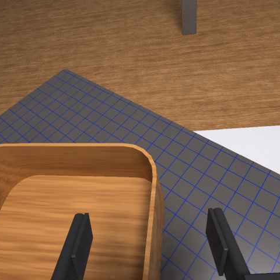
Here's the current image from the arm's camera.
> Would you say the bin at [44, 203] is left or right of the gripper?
left
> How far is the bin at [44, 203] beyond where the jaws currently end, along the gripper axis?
144 mm
